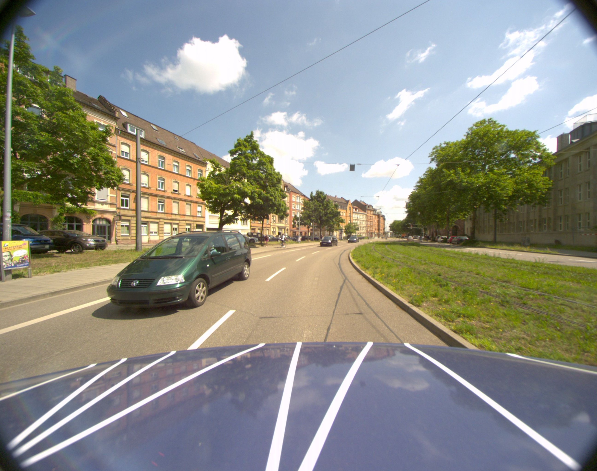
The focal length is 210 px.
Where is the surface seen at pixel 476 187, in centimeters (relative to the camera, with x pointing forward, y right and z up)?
(2414, 2031, 578)

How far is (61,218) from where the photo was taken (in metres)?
22.0

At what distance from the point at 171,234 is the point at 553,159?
185ft

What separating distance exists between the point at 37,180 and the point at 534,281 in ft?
70.7

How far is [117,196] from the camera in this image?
26785 millimetres

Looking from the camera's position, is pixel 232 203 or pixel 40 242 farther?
pixel 232 203

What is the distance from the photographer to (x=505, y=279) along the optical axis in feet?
23.5

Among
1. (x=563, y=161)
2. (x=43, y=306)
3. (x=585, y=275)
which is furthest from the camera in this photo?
(x=563, y=161)

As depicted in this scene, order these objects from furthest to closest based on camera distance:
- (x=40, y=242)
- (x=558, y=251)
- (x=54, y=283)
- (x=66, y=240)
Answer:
(x=558, y=251), (x=66, y=240), (x=40, y=242), (x=54, y=283)

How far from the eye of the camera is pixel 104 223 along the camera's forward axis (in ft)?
84.5

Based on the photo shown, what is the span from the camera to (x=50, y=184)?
39.9ft

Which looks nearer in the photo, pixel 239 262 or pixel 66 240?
pixel 239 262

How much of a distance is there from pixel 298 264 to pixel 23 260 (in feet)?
34.5

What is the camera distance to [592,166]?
75.2 feet

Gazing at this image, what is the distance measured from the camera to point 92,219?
24.5 meters

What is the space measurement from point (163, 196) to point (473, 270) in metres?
37.2

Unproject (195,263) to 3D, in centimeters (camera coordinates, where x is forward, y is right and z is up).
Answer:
(521, -259, -64)

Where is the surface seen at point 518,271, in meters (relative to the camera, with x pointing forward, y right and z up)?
(8.13, 8.49, -1.32)

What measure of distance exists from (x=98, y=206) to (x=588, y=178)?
187 ft

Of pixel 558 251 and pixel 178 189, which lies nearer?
pixel 558 251

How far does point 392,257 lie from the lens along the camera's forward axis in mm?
13757

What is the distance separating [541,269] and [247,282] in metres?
12.6

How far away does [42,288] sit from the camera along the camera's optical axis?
250 inches
